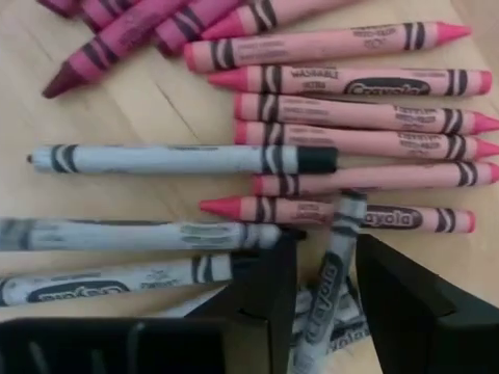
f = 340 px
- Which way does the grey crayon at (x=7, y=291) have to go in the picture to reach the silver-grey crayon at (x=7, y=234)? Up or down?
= up
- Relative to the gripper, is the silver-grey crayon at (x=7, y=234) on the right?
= No.
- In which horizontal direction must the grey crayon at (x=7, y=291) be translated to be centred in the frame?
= right
